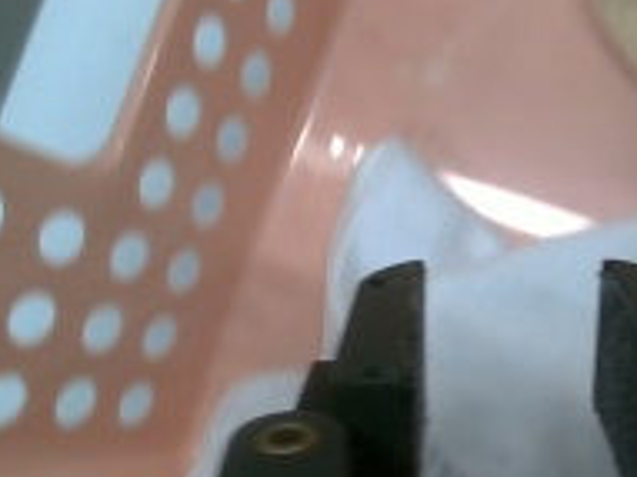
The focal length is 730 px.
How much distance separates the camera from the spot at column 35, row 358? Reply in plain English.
The camera is separated from the spot at column 35, row 358 by 139 millimeters.

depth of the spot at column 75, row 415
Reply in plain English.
The estimated depth of the spot at column 75, row 415 from the camera is 149 millimeters.

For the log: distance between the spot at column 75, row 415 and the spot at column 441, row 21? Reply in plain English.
The actual distance between the spot at column 75, row 415 and the spot at column 441, row 21 is close to 115 millimeters.

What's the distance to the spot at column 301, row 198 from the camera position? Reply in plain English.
In camera coordinates, the spot at column 301, row 198 has a depth of 177 millimeters.

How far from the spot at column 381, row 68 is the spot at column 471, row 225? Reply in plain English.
The spot at column 471, row 225 and the spot at column 381, row 68 are 47 millimeters apart.

